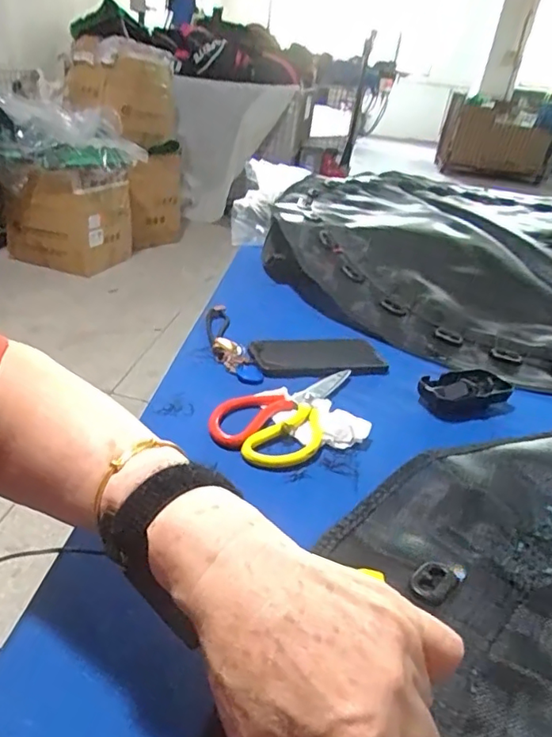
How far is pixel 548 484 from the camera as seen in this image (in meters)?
0.51

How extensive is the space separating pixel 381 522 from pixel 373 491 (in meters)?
0.03

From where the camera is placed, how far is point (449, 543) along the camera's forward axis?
0.44 metres

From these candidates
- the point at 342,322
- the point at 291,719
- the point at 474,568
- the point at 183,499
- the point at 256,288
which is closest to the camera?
the point at 291,719

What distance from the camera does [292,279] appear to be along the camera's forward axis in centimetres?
92.1

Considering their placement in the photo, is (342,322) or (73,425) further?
(342,322)

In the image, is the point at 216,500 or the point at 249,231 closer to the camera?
the point at 216,500

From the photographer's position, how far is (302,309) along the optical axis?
0.90 m

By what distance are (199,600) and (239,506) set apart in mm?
49

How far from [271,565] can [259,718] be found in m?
0.06

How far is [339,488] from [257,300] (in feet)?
1.84

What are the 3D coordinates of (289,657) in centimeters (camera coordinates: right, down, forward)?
(0.5, 11.8, 22.2)

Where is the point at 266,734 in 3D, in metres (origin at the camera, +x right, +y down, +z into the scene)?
(-0.004, 0.148, 0.218)

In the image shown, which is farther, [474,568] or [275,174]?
[275,174]

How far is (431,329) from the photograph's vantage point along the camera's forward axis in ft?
2.69

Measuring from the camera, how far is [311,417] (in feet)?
1.89

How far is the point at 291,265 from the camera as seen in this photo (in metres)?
0.92

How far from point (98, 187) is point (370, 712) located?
9.385ft

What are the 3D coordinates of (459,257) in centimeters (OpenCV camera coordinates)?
(31.9, -19.4, 102.3)

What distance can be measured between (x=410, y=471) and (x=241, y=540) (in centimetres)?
29.4

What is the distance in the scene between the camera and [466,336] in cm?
82.5

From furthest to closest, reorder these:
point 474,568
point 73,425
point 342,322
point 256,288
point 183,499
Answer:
1. point 256,288
2. point 342,322
3. point 474,568
4. point 73,425
5. point 183,499

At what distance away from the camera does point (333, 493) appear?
48.6 cm
